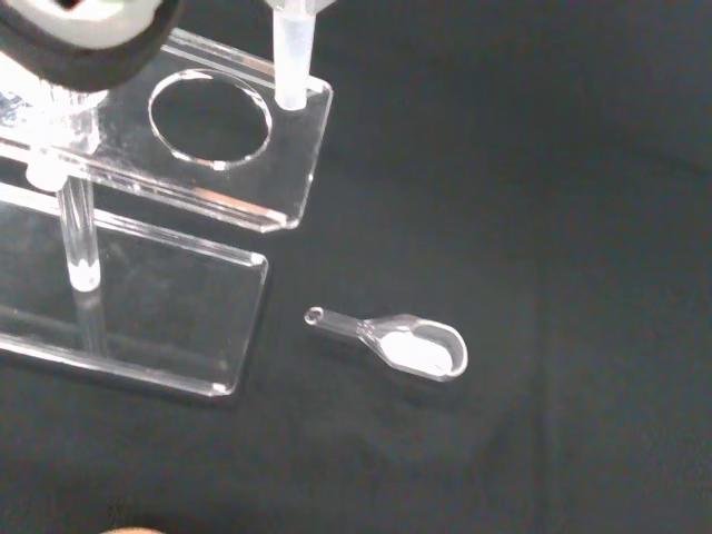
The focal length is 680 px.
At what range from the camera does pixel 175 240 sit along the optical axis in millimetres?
429

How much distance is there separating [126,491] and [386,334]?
17.3 cm

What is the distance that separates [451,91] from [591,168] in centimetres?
13.2

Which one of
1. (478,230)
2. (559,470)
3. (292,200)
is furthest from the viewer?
(478,230)

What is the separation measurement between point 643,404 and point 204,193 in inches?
14.16

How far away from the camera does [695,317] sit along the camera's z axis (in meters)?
0.522

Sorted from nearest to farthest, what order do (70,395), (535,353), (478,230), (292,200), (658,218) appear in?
(292,200) → (70,395) → (535,353) → (478,230) → (658,218)

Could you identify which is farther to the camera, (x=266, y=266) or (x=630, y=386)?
(x=630, y=386)

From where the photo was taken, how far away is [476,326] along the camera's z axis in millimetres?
463

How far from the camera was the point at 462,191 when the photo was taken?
1.690ft

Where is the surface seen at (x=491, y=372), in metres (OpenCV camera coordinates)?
(0.087, 0.069, 0.450)

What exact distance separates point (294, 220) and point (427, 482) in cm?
22.1

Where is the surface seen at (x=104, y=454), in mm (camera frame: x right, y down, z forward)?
(-135, 99, 363)

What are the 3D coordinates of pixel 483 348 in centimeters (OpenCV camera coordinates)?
(8.3, 5.4, 45.7)

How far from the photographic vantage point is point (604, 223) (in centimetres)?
54.1

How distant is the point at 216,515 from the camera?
0.364 m

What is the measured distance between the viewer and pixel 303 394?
1.337ft

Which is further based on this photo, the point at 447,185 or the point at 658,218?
the point at 658,218

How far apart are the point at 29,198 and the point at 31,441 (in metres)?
0.148

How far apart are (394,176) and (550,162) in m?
0.140

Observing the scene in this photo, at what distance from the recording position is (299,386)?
1.343 feet

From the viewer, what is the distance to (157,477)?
0.365 m

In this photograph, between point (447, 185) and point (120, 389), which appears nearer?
point (120, 389)
